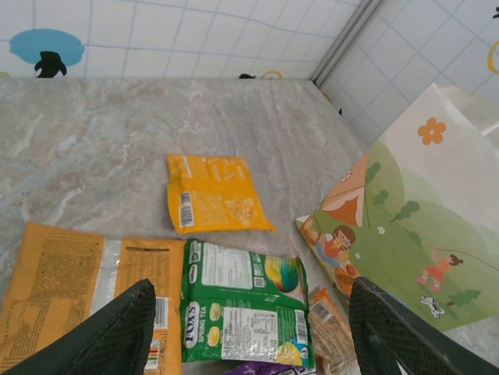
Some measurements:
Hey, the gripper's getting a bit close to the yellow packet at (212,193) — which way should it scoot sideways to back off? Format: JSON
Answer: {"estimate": "right"}
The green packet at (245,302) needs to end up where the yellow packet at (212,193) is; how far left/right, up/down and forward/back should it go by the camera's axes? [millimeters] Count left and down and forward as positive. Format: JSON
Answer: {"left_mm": 44, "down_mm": -117, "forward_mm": 77}
